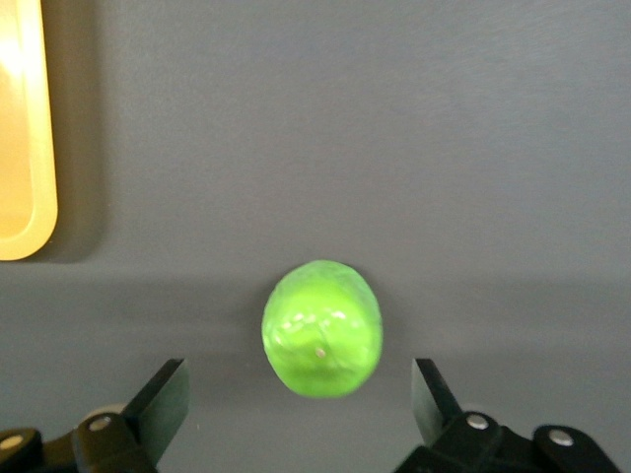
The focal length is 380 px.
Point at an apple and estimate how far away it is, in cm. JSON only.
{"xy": [322, 328], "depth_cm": 20.5}
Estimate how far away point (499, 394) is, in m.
0.28
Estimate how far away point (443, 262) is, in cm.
26.4
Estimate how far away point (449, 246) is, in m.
0.26
